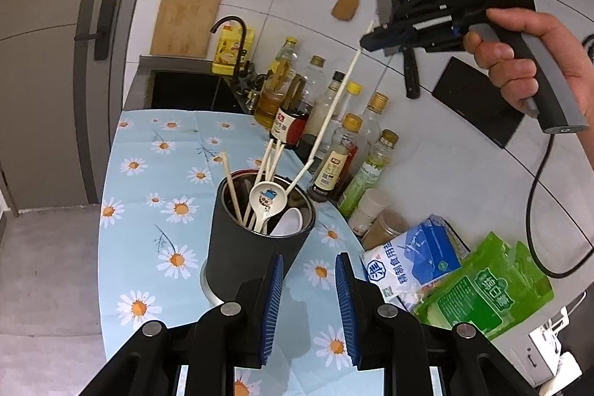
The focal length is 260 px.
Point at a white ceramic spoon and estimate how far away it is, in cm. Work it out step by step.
Pixel: (268, 198)
Endpoints: (251, 208), (286, 203)
Size in pixels = √((286 − 251)² + (208 − 203)²) = 35 px
True size ≈ 4.1 cm
Depth = focal length × true size ÷ size in pixels = 260 × 4.1 ÷ 35 = 30.5 cm
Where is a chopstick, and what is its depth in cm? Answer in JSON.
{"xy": [235, 198], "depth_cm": 27.8}
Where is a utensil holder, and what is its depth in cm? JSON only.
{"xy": [240, 254], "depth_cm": 24.9}
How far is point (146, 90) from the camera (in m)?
0.70
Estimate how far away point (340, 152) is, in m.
0.51
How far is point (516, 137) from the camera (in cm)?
31.1
